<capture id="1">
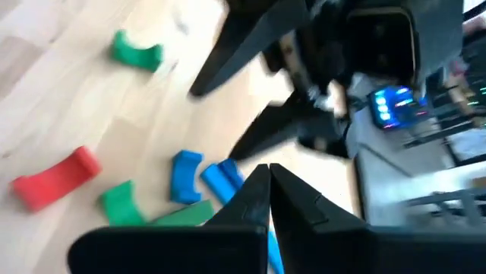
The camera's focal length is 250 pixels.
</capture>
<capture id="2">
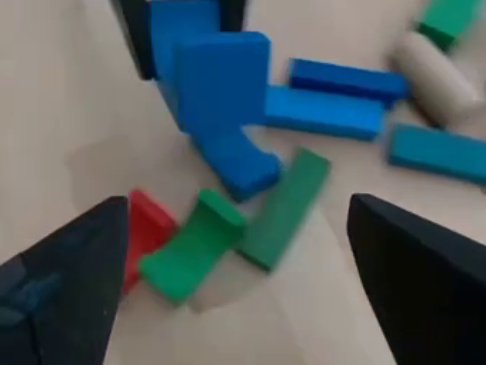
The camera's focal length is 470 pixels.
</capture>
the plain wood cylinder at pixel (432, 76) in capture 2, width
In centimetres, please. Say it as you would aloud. Three centimetres.
